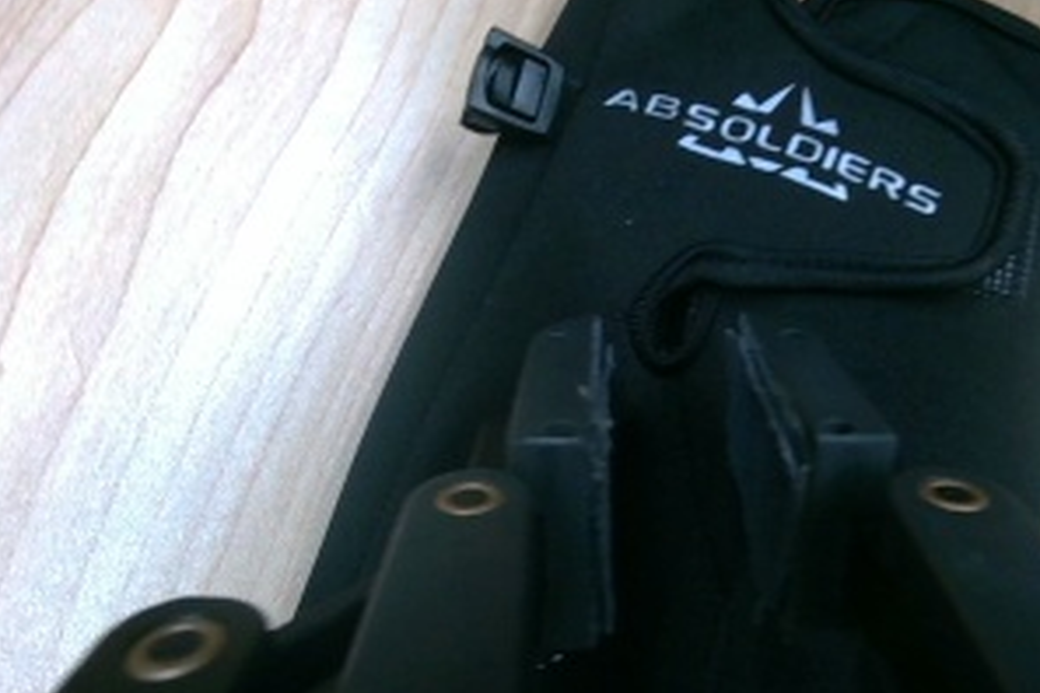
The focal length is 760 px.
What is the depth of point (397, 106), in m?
0.138
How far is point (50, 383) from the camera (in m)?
0.118
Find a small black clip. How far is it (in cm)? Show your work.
Location: (512, 92)
Edges: (505, 131), (527, 43)
Apparent size = √((527 - 505)² + (131 - 43)²) = 91 px
True size ≈ 1.2 cm
Distance = focal length × true size / apparent size = 760 × 1.2 / 91 = 10.0 cm
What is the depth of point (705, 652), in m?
0.094
